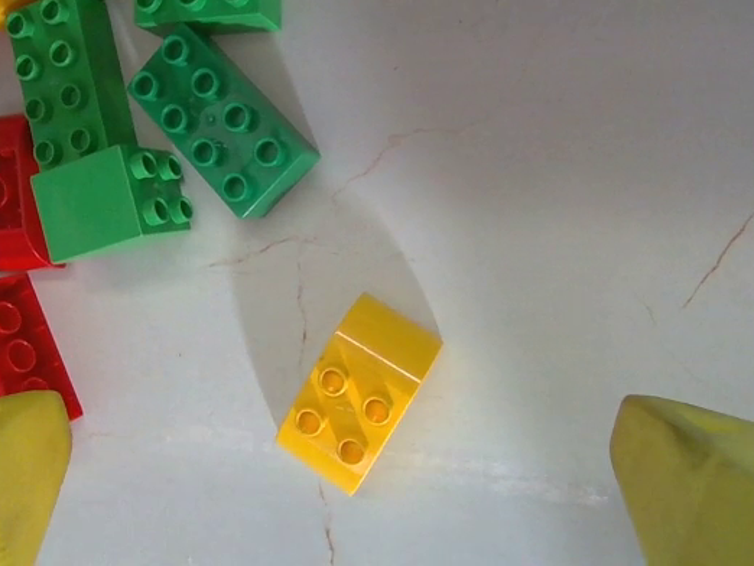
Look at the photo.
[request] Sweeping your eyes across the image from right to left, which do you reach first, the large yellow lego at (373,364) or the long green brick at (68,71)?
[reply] the large yellow lego
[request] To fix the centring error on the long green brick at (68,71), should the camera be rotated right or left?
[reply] left
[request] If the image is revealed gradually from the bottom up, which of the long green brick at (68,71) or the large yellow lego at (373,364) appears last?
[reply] the long green brick
